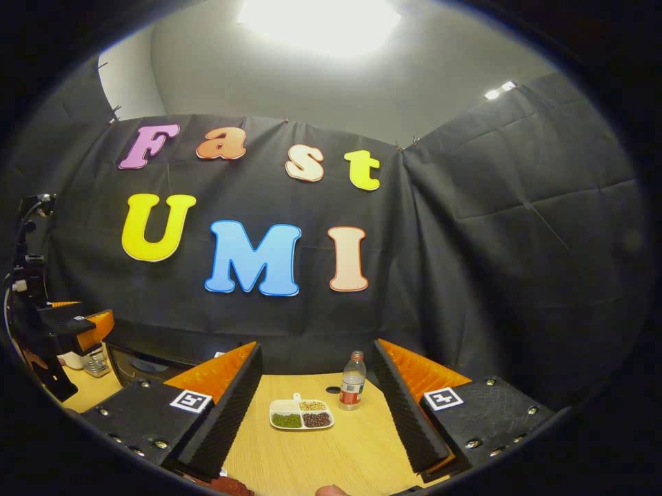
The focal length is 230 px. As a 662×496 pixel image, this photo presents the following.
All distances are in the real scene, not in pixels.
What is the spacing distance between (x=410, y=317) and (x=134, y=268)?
112.5cm

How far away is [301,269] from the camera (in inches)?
30.46

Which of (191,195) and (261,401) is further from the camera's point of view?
(191,195)

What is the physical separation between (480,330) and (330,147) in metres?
1.148

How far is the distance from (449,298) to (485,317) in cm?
18.3

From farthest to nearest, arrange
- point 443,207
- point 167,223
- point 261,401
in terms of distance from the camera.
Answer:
point 443,207 > point 167,223 > point 261,401

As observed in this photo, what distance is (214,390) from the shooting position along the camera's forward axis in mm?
72

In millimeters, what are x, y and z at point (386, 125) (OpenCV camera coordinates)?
(418, -1005, 1333)

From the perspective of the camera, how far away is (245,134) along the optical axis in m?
0.891

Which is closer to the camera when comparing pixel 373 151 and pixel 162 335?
pixel 162 335

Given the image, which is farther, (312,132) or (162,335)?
(312,132)

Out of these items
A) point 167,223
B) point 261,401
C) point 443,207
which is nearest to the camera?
point 261,401

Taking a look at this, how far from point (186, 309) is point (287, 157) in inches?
32.46

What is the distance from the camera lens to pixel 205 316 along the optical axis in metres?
0.622

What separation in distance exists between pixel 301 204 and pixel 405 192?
21.91 inches

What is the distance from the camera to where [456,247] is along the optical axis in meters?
0.823

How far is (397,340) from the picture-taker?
80.0 cm

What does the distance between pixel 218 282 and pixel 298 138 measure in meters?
0.847

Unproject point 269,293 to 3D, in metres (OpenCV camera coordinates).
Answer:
(-0.204, 0.175, 0.708)

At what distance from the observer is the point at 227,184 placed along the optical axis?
0.781m

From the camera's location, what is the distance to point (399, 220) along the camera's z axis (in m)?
0.995

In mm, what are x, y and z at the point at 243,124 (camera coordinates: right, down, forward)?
(-440, -737, 914)

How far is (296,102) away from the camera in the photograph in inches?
57.45
